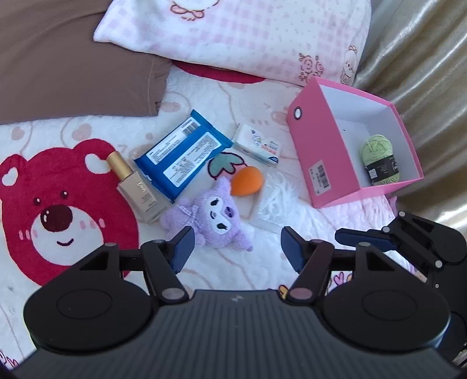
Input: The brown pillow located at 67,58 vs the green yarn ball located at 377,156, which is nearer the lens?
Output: brown pillow
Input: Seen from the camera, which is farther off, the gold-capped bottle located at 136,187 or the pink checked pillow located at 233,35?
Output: pink checked pillow
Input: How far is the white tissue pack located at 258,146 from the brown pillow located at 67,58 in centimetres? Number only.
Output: 34.0
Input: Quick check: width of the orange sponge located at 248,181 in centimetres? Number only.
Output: 4.9
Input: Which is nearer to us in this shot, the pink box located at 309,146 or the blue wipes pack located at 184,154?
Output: blue wipes pack
